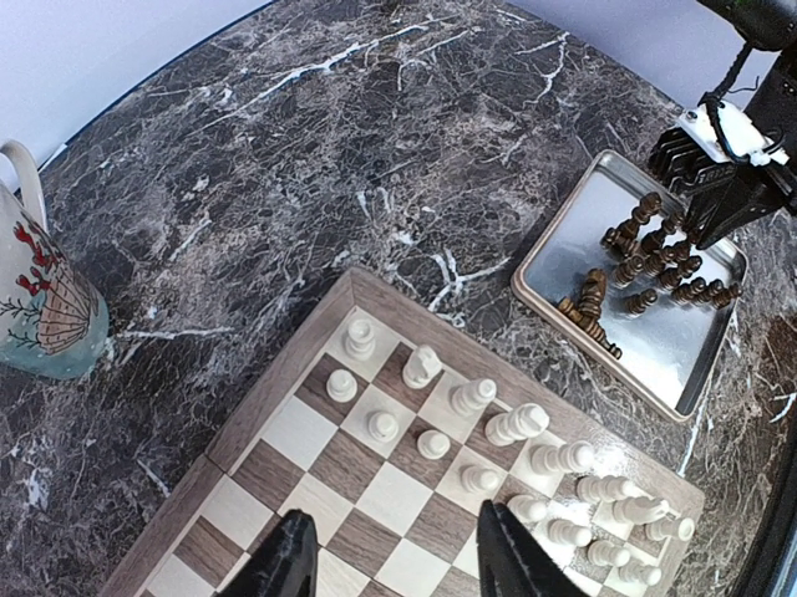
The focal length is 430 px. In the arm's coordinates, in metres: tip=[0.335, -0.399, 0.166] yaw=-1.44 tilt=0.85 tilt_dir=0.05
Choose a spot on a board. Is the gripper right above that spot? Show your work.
Board: at (394, 513)
Spot straight below the gripper: (374, 502)
Offset right in the image ≈ 0.010 m
Offset up in the image ≈ -0.005 m
Image right, in the arm's axes = (cos(yaw), sin(yaw)) = (cos(-1.44), sin(-1.44)) = (0.130, -0.991)
Image up, in the arm's axes = (-sin(yaw), cos(yaw)) = (0.991, 0.130)
Move = offset right · image right + offset up · image up = 0.010 · (0.130, -0.991) + (-0.005) · (0.991, 0.130) = (-0.004, -0.011) m
Target = tip + move = (0.335, -0.399) + (-0.004, -0.011) = (0.331, -0.410) m
Length of the move = √((-0.004)² + (-0.011)²) = 0.012 m
Lined up (within 0.02 m)? 0.012 < 0.02, so yes
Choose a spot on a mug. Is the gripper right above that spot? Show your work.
Mug: at (54, 314)
Spot straight below the gripper: (374, 502)
Offset right in the image ≈ -0.183 m
Offset up in the image ≈ 0.084 m
Image right, in the arm's axes = (cos(yaw), sin(yaw)) = (cos(-1.44), sin(-1.44)) = (0.130, -0.991)
Image up, in the arm's axes = (-sin(yaw), cos(yaw)) = (0.991, 0.130)
Move = offset right · image right + offset up · image up = -0.183 · (0.130, -0.991) + 0.084 · (0.991, 0.130) = (0.059, 0.192) m
Target = tip + move = (0.335, -0.399) + (0.059, 0.192) = (0.394, -0.207) m
Length of the move = √(0.059² + 0.192²) = 0.201 m
Lined up (within 0.02 m)? 0.201 ≥ 0.02, so no
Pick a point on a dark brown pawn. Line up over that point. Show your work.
Dark brown pawn: at (638, 304)
Spot straight below the gripper: (374, 502)
Offset right in the image ≈ 0.191 m
Offset up in the image ≈ 0.121 m
Image right, in the arm's axes = (cos(yaw), sin(yaw)) = (cos(-1.44), sin(-1.44)) = (0.130, -0.991)
Image up, in the arm's axes = (-sin(yaw), cos(yaw)) = (0.991, 0.130)
Move = offset right · image right + offset up · image up = 0.191 · (0.130, -0.991) + 0.121 · (0.991, 0.130) = (0.145, -0.174) m
Target = tip + move = (0.335, -0.399) + (0.145, -0.174) = (0.480, -0.573) m
Length of the move = √(0.145² + (-0.174)²) = 0.226 m
Already lined up (within 0.02 m)? 0.226 ≥ 0.02, so no
